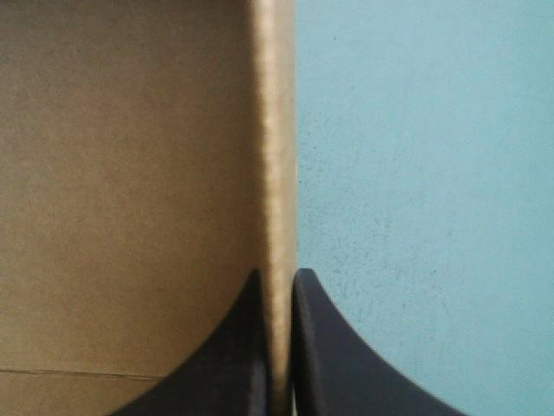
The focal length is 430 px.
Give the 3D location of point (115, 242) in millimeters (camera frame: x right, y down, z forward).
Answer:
(-64, 22, 170)

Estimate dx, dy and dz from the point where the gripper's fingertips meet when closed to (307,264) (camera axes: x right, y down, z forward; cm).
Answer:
(2.7, 3.6, 25.9)

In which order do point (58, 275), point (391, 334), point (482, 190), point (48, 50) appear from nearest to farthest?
point (48, 50) < point (58, 275) < point (391, 334) < point (482, 190)

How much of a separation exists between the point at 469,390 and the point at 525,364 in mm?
59

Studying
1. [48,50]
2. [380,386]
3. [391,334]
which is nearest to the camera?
[380,386]

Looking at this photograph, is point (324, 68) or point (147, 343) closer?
point (147, 343)

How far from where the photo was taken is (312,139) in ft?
1.34

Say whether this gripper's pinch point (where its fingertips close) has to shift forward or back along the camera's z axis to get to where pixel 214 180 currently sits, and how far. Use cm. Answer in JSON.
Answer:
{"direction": "forward", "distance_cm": 3.9}

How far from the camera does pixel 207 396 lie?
0.209 feet

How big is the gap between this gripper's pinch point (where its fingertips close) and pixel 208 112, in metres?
0.07

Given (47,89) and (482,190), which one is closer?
(47,89)

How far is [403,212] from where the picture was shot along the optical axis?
40.3cm

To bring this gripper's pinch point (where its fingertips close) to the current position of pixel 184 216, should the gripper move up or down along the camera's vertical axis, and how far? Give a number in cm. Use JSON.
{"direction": "up", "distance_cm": 2.1}

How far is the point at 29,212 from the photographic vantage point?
0.17 meters

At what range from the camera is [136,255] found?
0.560ft

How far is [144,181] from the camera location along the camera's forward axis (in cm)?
16.3

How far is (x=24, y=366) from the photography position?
0.19 m

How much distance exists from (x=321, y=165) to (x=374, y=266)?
0.10 meters

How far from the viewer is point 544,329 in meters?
0.40

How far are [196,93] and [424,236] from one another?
1.013ft

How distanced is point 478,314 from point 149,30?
14.65 inches

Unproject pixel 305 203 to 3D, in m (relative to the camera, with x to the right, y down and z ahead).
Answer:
(0.027, 0.014, 0.394)

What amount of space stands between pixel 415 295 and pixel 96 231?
304 millimetres

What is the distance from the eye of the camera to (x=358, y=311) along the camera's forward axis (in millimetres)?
378

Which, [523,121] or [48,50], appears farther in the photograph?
[523,121]

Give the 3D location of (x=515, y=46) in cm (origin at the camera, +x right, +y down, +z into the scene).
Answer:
(25.5, -15.1, 46.0)

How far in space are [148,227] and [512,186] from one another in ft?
1.25
